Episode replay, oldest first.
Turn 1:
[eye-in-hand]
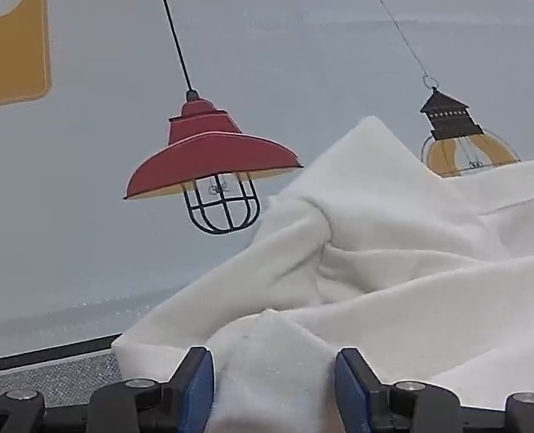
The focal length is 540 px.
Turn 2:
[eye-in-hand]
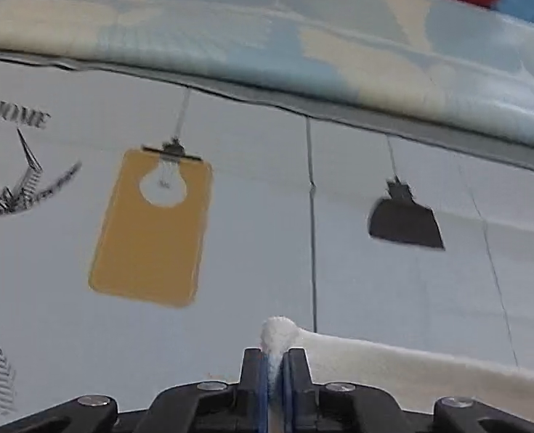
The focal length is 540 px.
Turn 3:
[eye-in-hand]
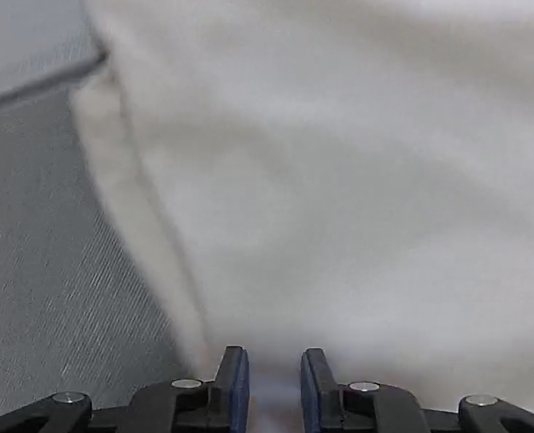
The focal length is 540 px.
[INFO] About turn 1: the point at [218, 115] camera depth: 258 mm.
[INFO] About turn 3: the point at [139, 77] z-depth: 185 mm.
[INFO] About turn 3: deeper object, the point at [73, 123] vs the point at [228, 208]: The point at [73, 123].
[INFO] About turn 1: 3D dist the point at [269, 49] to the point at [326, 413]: 201 mm.
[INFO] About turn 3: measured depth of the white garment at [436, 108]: 185 mm.
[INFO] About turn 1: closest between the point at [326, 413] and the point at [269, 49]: The point at [326, 413].
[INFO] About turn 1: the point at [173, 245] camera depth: 222 mm.
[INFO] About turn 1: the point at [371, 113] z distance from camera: 275 mm.
